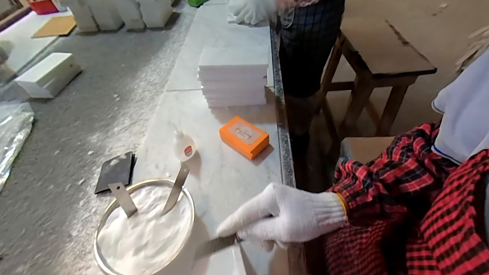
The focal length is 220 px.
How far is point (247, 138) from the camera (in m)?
0.453
